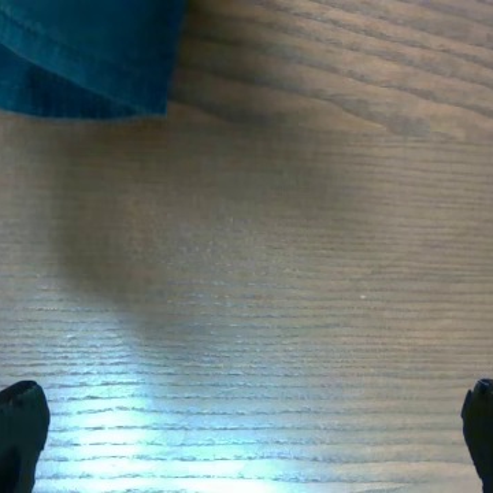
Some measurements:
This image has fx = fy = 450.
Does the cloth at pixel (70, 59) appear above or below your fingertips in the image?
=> Above
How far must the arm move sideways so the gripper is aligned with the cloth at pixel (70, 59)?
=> Left: 7.2 cm
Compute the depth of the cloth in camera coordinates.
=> 17.0 cm
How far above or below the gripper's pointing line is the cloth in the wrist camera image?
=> Up: 6.2 cm
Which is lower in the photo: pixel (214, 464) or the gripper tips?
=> Pixel (214, 464)
